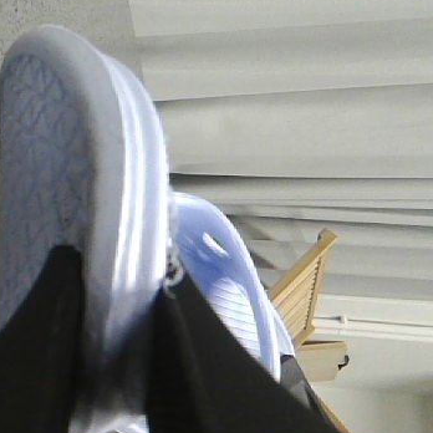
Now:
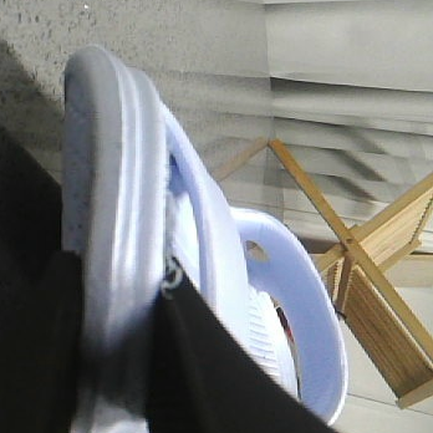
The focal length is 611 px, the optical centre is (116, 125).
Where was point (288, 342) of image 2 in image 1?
hidden
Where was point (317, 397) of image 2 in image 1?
hidden
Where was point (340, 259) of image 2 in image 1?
hidden
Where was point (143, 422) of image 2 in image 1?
moved
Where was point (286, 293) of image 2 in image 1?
hidden
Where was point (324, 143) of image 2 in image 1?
hidden
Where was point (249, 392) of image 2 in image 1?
on the gripper
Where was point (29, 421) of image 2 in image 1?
on the gripper
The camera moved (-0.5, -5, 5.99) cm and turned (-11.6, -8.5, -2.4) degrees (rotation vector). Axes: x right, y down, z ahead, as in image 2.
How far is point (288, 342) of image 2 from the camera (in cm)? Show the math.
Same point in image 1: hidden, so can't triangulate
Depth ≈ 24.1 cm
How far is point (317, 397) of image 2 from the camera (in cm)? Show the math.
Same point in image 1: hidden, so can't triangulate
Depth ≈ 22.5 cm
